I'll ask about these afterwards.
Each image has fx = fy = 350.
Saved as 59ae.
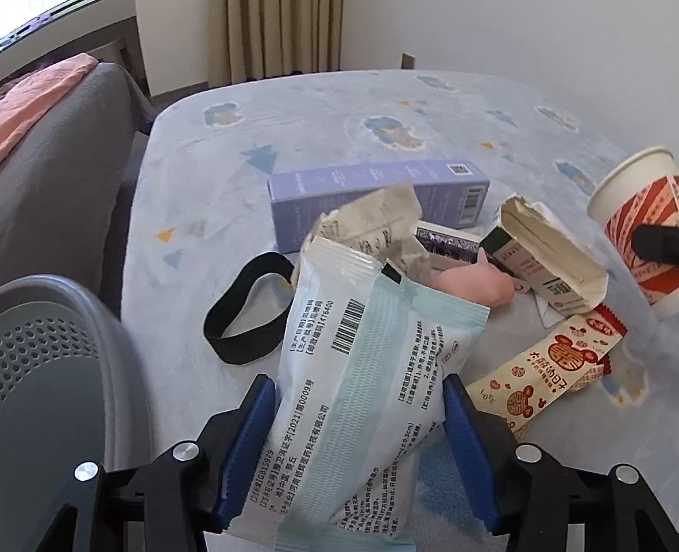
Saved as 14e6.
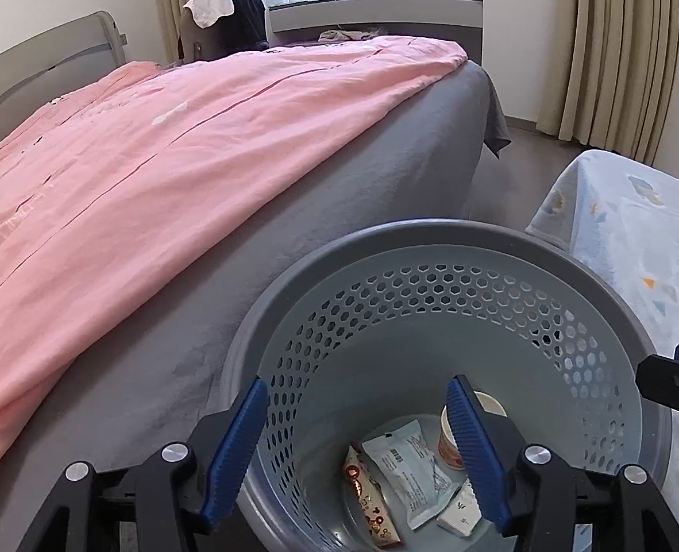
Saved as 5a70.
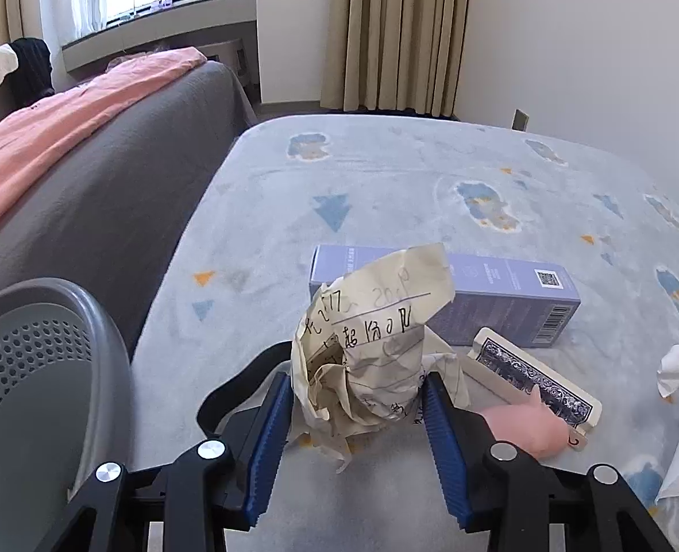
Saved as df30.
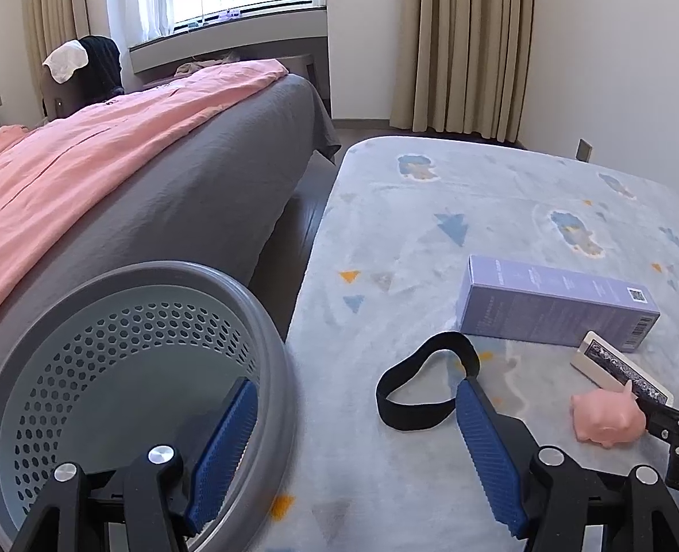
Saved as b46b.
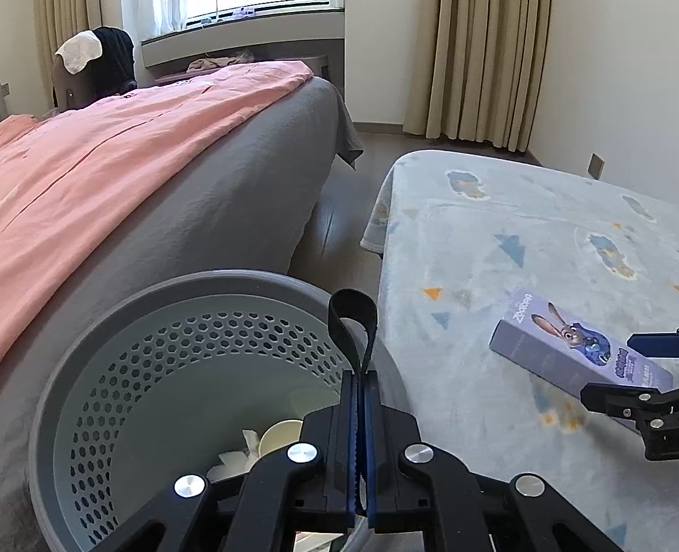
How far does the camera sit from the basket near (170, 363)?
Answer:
~29.9cm
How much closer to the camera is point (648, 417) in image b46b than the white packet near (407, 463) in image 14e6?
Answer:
22.3cm
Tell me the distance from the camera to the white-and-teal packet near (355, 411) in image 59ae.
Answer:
~9.8cm
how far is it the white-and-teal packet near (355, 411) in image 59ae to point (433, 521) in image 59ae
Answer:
~8.3cm
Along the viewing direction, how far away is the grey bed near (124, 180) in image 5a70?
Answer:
~47.3cm
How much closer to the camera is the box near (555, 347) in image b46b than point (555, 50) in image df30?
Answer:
91.9cm
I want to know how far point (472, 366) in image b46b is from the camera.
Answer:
~22.6cm
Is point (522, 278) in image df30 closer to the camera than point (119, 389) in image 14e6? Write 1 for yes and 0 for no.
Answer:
0
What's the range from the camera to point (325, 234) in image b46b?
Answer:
~117.4cm
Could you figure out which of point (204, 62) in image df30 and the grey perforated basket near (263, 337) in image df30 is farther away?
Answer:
Point (204, 62) in image df30
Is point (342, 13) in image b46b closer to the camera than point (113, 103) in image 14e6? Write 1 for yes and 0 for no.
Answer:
0
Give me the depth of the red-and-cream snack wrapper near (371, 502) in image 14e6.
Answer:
~30.0cm
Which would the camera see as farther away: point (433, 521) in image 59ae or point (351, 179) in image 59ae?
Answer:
Point (351, 179) in image 59ae
